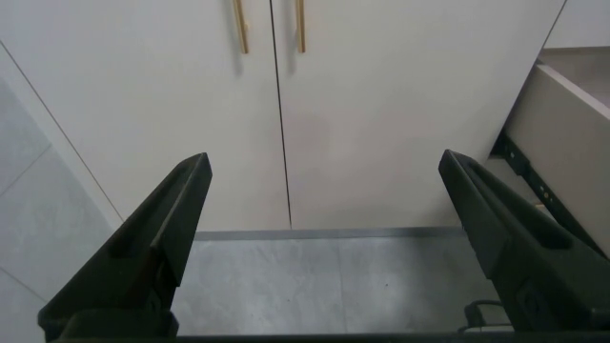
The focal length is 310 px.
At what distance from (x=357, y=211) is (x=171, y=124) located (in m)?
0.460

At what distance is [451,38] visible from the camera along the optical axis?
467 mm

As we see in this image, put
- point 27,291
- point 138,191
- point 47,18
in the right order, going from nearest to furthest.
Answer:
point 47,18 < point 27,291 < point 138,191

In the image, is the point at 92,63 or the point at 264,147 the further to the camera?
the point at 264,147

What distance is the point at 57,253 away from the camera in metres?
0.606

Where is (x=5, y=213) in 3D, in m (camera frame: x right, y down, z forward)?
(-0.493, 0.065, 0.502)

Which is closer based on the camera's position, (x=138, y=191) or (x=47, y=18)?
(x=47, y=18)

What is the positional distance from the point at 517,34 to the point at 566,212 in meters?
0.284

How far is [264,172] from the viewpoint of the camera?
66.2 cm

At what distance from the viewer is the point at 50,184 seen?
0.593 m

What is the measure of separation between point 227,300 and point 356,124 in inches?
22.14

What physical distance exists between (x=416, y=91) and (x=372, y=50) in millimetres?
114

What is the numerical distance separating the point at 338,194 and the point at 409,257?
323 mm

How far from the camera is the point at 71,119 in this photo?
553mm

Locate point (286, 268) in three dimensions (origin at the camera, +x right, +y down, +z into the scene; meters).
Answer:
(-0.050, 0.261, 0.867)

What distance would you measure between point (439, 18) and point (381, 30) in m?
0.084

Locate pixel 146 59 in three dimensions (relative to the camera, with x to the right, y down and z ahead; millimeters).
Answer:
(-247, -180, 481)

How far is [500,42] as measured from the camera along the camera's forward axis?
0.472 metres

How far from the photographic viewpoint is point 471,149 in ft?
2.038

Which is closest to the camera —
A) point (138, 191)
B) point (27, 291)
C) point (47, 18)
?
point (47, 18)

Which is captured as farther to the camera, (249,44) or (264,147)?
(264,147)

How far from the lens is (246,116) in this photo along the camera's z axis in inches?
22.09

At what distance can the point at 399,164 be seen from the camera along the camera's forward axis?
65.0 cm
